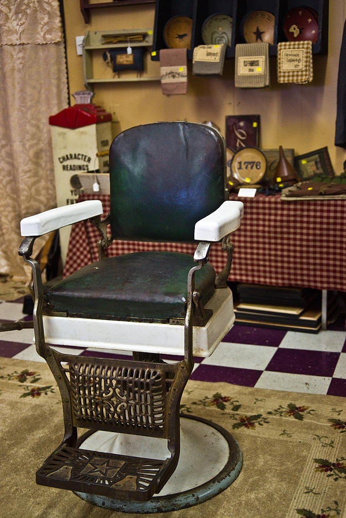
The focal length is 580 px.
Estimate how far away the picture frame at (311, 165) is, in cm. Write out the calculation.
Endpoints: (295, 170), (330, 160)
True size ≈ 23.5 cm
Size in the image = √((330 − 295)² + (170 − 160)²) = 36 px
Distance from the camera = focal length × true size ÷ size in the image = 580 × 23.5 ÷ 36 = 378.6 cm
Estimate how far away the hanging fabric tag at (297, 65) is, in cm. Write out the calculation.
Endpoints: (295, 41), (295, 84)
True size ≈ 25.0 cm
Size in the image = 84 − 41 = 43 px
Distance from the camera = focal length × true size ÷ size in the image = 580 × 25.0 ÷ 43 = 337.2 cm
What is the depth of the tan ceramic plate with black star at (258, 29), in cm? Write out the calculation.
Endpoints: (259, 10), (259, 42)
True size ≈ 20.2 cm
Size in the image = 42 − 10 = 32 px
Distance from the camera = focal length × true size ÷ size in the image = 580 × 20.2 ÷ 32 = 366.1 cm
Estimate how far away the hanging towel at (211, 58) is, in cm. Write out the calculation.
Endpoints: (192, 60), (224, 60)
True size ≈ 19.6 cm
Size in the image = 224 − 192 = 32 px
Distance from the camera = focal length × true size ÷ size in the image = 580 × 19.6 ÷ 32 = 355.2 cm
